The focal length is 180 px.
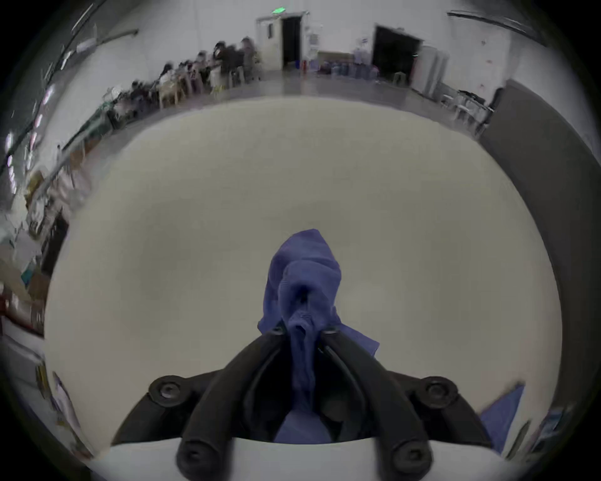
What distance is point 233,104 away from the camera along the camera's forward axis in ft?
2.032

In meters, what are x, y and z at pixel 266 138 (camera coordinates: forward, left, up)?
(0.410, 0.088, 0.266)

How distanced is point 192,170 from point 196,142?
0.165 meters

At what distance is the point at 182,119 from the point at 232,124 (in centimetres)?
40.4

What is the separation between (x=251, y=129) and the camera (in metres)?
0.447

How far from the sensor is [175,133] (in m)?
0.508

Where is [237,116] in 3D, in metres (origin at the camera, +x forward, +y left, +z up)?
(0.521, 0.230, 0.456)

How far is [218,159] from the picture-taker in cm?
37.4

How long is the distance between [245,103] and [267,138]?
41.1 centimetres

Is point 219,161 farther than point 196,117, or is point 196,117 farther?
point 196,117

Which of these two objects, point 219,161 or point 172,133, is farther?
point 172,133

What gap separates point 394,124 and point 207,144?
628mm

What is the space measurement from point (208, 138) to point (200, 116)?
31.9 cm

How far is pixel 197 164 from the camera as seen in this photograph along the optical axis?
0.370m

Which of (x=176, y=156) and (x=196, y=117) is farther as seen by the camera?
(x=196, y=117)

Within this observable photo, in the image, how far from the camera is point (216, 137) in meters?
0.437

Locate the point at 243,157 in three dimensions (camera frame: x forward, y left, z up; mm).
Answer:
(373, 135, 196)

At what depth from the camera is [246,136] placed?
1.389ft

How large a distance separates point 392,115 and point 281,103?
455 mm

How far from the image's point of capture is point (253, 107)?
0.563 meters

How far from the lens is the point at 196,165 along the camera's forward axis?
36.7cm
